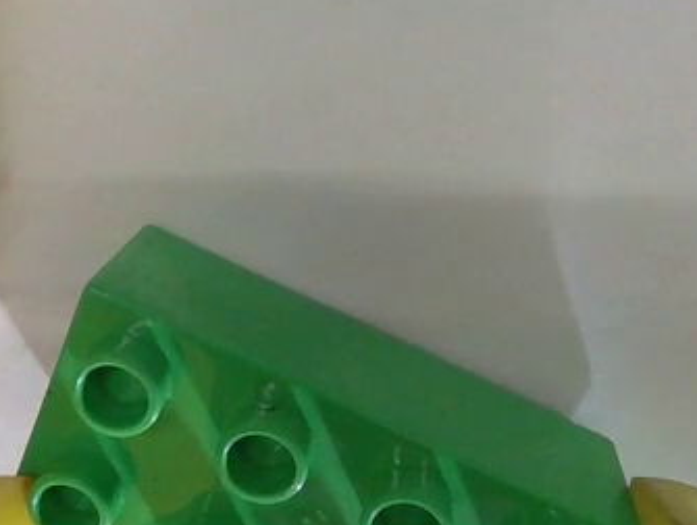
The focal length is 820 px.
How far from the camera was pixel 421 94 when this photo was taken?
0.296ft

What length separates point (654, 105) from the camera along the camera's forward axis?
0.292 feet

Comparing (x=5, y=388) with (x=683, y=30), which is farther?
(x=5, y=388)

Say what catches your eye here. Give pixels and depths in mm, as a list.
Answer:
- green brick (321, 461): 87 mm

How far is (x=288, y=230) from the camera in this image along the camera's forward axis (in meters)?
0.10

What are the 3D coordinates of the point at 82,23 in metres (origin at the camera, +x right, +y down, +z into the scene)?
(-0.030, -0.027, 0.090)

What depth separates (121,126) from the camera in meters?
0.09

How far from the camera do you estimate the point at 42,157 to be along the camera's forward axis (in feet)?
0.32

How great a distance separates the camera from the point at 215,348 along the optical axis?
0.273 feet

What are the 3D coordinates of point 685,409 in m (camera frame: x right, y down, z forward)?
(0.041, 0.018, 0.103)

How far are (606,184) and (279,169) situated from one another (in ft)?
0.12

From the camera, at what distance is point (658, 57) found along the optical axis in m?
0.09

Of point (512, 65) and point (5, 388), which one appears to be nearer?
point (512, 65)

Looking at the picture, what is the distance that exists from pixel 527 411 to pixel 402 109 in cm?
3.9

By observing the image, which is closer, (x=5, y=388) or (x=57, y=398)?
(x=57, y=398)

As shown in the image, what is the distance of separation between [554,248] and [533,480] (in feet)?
0.09

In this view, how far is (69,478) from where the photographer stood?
8.7 cm
